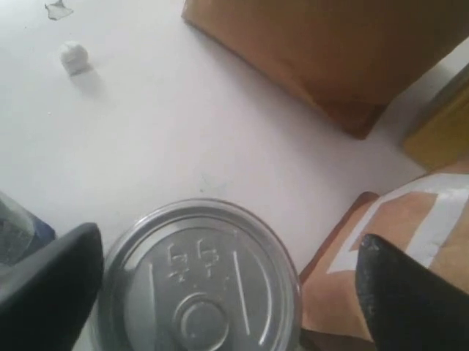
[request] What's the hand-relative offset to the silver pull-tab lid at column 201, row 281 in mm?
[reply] Left 11mm, down 13mm, forward 3mm.
